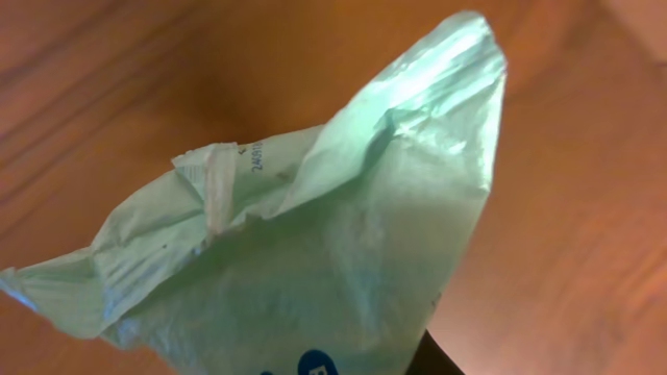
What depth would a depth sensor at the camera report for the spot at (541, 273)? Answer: around 0.255 m
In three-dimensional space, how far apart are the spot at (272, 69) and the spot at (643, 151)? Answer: around 0.300 m
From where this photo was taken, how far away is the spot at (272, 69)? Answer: around 0.230 m
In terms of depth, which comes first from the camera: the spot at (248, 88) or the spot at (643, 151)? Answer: the spot at (248, 88)
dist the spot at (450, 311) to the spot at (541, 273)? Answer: around 0.078 m
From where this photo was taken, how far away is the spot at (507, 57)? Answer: around 0.255 m
